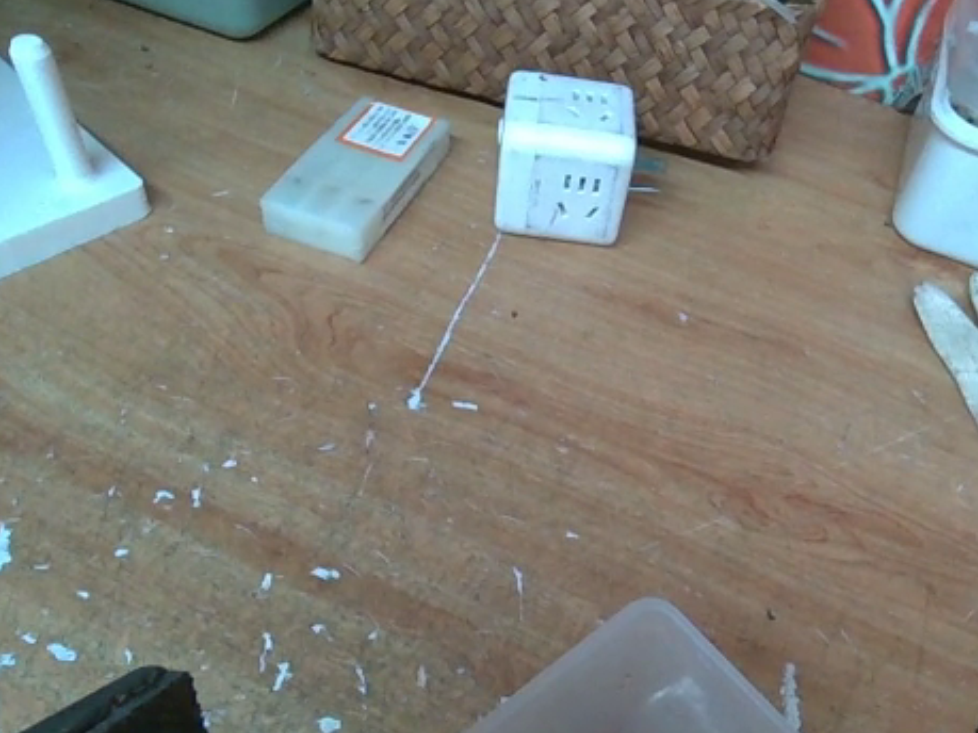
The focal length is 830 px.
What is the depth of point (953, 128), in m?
0.38
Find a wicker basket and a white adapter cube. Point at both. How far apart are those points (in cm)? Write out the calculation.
Wicker basket: pixel (450, 7), depth ≈ 41.1 cm
White adapter cube: pixel (569, 133), depth ≈ 34.7 cm
Gap across the image ≈ 10.5 cm
Depth gap = 41.1 - 34.7 = 6.4 cm
Distance = √(gap across the image² + depth gap²) = √(10.5² + 6.4²) = 12.3 cm
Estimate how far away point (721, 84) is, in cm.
40.3
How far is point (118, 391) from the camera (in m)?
0.30
